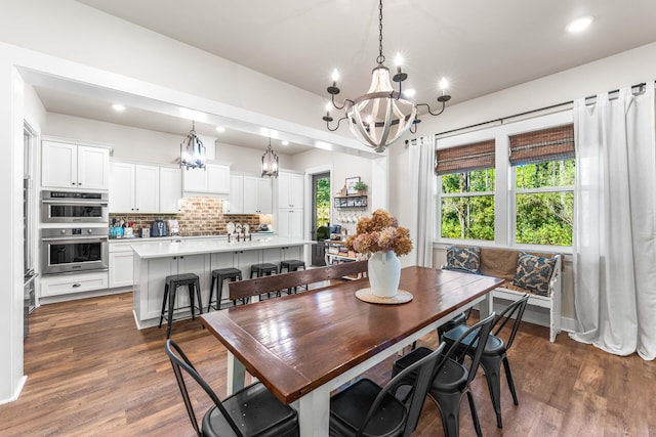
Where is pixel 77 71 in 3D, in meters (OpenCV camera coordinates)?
(-1.90, -1.12, 2.20)

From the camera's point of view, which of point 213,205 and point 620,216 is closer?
point 620,216

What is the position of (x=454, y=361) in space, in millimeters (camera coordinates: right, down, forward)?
(727, 824, 1666)

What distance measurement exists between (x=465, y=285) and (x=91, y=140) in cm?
593

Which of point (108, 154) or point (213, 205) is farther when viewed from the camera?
point (213, 205)

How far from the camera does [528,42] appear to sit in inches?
108

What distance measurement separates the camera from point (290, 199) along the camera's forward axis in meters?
6.85

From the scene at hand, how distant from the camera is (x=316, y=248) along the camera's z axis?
6.89 m

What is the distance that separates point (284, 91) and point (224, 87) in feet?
2.51

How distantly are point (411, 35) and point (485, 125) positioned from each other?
1916mm

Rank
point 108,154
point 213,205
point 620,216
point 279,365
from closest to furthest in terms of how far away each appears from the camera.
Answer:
1. point 279,365
2. point 620,216
3. point 108,154
4. point 213,205

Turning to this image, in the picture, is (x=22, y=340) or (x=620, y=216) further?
(x=620, y=216)

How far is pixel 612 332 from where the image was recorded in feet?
9.39

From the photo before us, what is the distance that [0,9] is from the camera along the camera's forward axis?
196 centimetres

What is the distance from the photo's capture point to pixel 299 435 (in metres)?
1.08

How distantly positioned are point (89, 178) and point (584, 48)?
6.42 m

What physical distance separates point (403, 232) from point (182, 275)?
2.64 meters

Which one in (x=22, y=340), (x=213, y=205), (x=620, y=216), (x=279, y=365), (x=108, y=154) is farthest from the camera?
(x=213, y=205)

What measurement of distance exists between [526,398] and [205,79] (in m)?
3.84

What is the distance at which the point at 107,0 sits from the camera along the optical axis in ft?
7.30

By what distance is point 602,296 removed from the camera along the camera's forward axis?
3.00m

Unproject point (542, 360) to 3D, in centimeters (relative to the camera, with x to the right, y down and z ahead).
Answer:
(194, 129, 262)

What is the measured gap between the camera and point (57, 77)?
7.02 feet
